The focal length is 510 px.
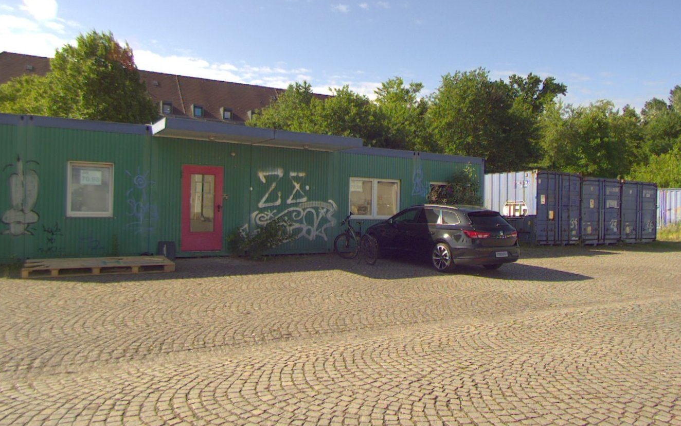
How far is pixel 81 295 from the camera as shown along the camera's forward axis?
306 inches

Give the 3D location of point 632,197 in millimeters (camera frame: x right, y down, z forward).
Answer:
(12278, -629, 21165)

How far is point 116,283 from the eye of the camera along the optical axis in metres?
8.54

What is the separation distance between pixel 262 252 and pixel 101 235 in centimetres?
365

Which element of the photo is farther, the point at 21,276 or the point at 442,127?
the point at 442,127

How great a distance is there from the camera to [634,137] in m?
67.3

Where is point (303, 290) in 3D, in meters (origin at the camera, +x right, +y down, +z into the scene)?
(-0.62, 1.25, 8.49)

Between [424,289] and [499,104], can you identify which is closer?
[424,289]

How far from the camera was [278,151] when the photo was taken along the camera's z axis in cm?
1342

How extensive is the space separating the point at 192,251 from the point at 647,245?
16633mm

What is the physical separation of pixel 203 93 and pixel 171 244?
215 ft

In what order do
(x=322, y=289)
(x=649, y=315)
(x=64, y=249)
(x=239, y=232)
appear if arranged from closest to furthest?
1. (x=649, y=315)
2. (x=322, y=289)
3. (x=64, y=249)
4. (x=239, y=232)

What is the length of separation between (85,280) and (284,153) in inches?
241

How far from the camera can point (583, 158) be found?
51248 millimetres

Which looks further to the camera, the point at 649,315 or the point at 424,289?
the point at 424,289

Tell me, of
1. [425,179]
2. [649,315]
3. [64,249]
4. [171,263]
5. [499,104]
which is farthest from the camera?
[499,104]

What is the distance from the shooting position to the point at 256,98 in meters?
77.3

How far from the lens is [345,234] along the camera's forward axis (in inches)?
506

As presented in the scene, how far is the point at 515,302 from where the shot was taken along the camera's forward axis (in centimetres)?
801

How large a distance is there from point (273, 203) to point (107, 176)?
4038mm

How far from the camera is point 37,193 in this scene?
10.6 m

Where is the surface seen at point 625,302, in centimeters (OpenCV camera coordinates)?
(471, 141, 835)

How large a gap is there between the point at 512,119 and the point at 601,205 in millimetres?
27693
